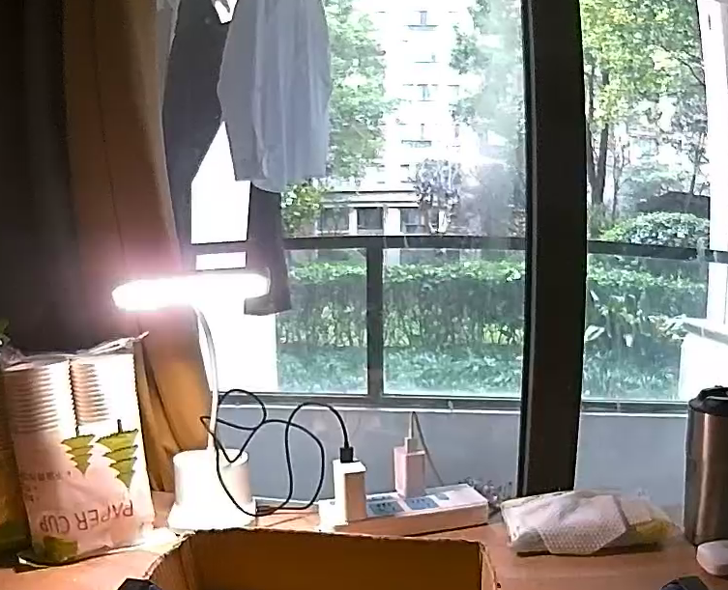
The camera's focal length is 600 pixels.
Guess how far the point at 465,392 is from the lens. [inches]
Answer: about 32.8 inches
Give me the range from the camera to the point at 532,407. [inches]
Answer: about 29.1 inches
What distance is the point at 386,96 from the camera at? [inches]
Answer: about 32.6 inches
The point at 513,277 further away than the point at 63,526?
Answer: yes
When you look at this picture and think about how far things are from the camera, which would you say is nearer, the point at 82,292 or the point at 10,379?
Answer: the point at 10,379
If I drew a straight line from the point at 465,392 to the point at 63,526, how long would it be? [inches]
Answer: about 22.1 inches
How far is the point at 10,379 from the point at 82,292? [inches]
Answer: about 7.0 inches
